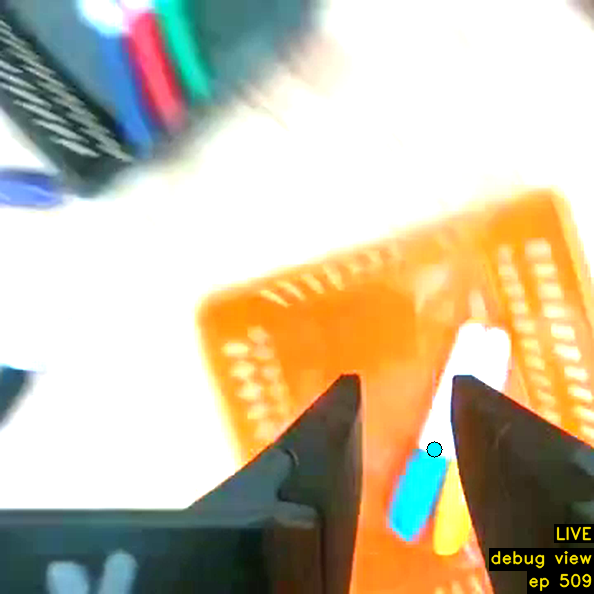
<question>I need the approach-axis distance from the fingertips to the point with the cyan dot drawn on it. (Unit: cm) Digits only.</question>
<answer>7.5</answer>
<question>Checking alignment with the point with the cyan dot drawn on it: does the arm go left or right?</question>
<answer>right</answer>
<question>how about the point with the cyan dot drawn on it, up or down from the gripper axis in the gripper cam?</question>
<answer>down</answer>
